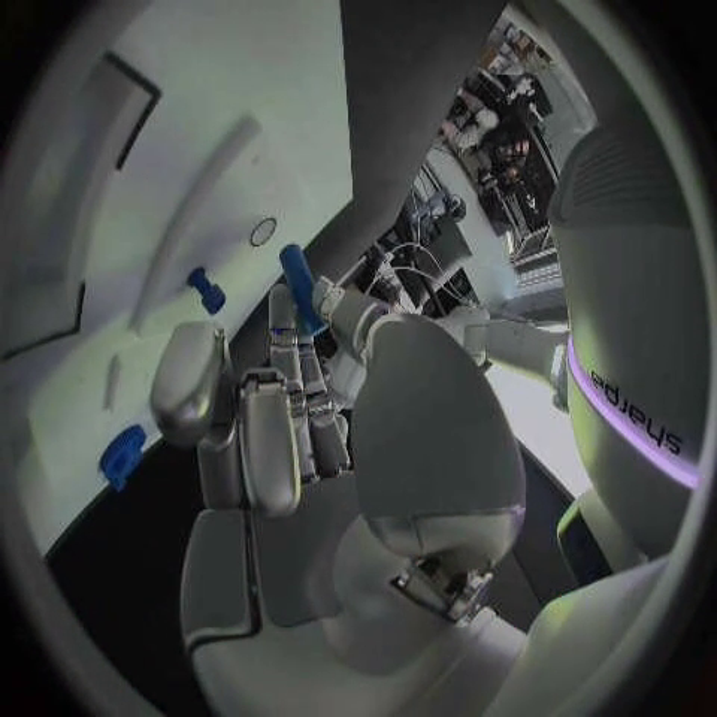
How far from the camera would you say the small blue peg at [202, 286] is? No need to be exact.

92 millimetres.

